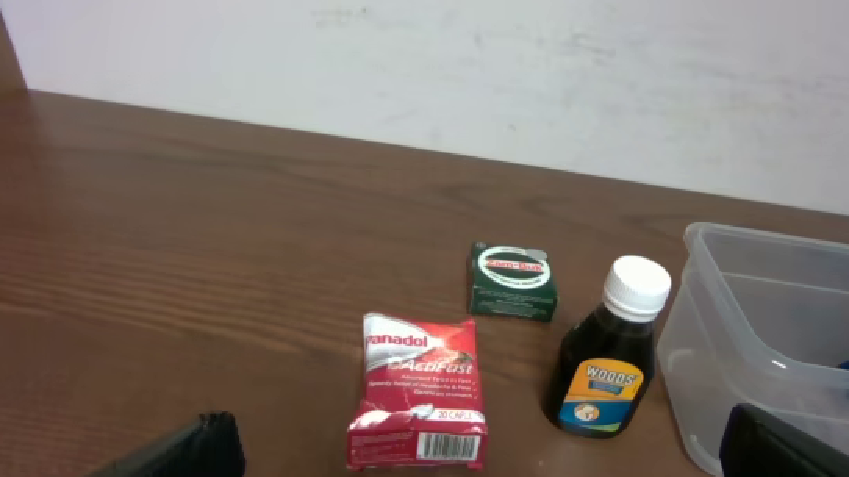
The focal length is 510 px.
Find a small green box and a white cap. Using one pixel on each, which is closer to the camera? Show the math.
Small green box: pixel (513, 286), depth ≈ 36.8 cm
White cap: pixel (638, 283), depth ≈ 23.9 cm
Compare the depths: 23.9 < 36.8
Closer to the camera: white cap
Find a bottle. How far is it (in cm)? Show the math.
Position in the image: (602, 376)
Opposite edges: (570, 332), (655, 360)
Size in the image = √((655 − 570)² + (360 − 332)²) = 89 px
True size ≈ 4.5 cm
Depth = focal length × true size ÷ size in the image = 510 × 4.5 ÷ 89 = 25.8 cm
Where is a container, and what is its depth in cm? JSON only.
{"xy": [790, 302], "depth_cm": 35.0}
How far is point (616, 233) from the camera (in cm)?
50.8
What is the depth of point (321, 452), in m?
0.27
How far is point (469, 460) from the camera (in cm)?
26.4
